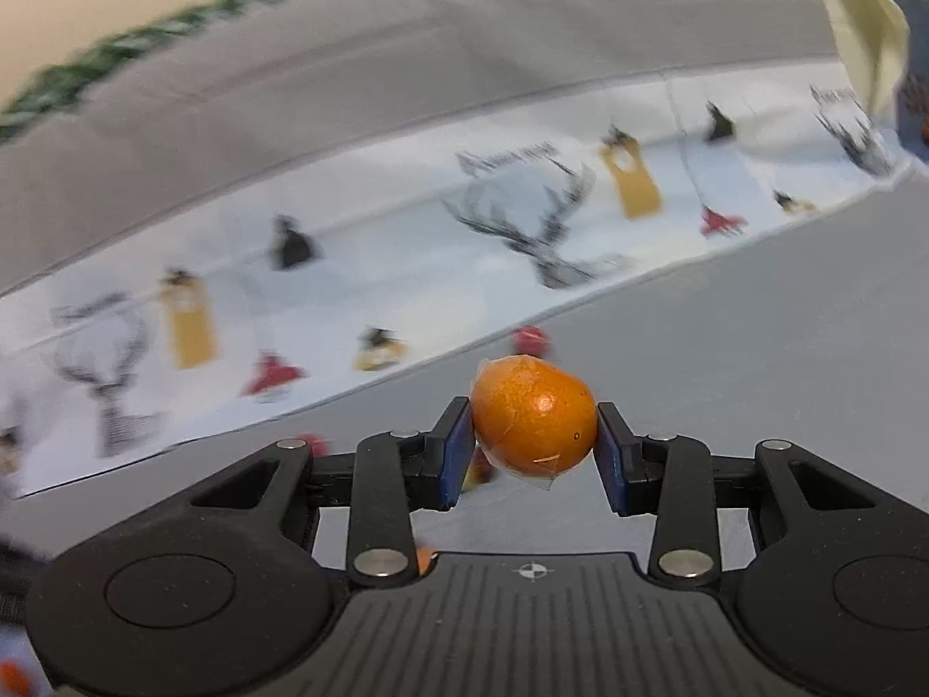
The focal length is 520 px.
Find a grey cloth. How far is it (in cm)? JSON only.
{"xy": [914, 338], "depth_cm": 39.7}
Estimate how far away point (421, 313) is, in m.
0.587
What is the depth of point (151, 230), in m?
0.520
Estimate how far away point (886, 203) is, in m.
0.655
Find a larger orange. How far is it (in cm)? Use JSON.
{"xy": [533, 415], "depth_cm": 12.4}
